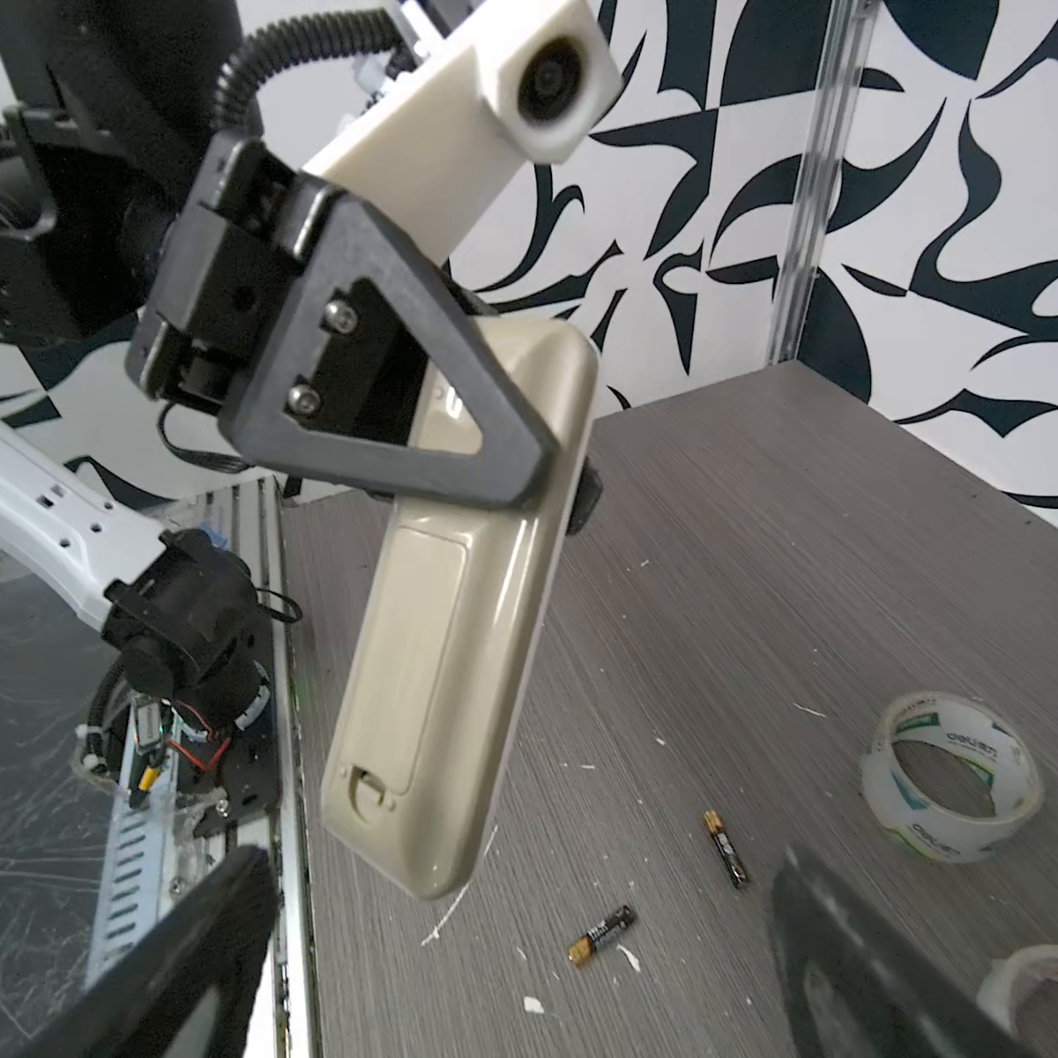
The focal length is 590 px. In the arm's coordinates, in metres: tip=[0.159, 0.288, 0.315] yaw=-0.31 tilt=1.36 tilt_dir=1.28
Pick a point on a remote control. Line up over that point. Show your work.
Remote control: at (447, 641)
Going straight down, the gripper lands: below the image
Error right in the image ~ -0.016 m
Error up in the image ~ 0.050 m
Image right, in the arm's axes = (cos(yaw), sin(yaw)) = (cos(-0.31), sin(-0.31)) = (0.952, -0.305)
Image up, in the arm's axes = (-sin(yaw), cos(yaw)) = (0.305, 0.952)
Move = error right * image right + error up * image up = -0.016 * (0.952, -0.305) + 0.050 * (0.305, 0.952) = (0.000, 0.052) m
Target = tip + move = (0.159, 0.288) + (0.000, 0.052) = (0.159, 0.340) m
Distance to move = sqrt(0.000**2 + 0.052**2) = 0.052 m
Lined up to begin with (within 0.02 m)? 0.052 >= 0.02, so no
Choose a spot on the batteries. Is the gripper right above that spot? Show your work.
Batteries: at (600, 935)
Going straight down, the gripper lands: below the image
Error right in the image ~ 0.019 m
Error up in the image ~ 0.093 m
Image right, in the arm's axes = (cos(yaw), sin(yaw)) = (cos(-0.31), sin(-0.31)) = (0.952, -0.305)
Image up, in the arm's axes = (-sin(yaw), cos(yaw)) = (0.305, 0.952)
Move = error right * image right + error up * image up = 0.019 * (0.952, -0.305) + 0.093 * (0.305, 0.952) = (0.046, 0.083) m
Target = tip + move = (0.159, 0.288) + (0.046, 0.083) = (0.205, 0.371) m
Distance to move = sqrt(0.046**2 + 0.083**2) = 0.095 m
Lined up (within 0.02 m)? 0.095 >= 0.02, so no
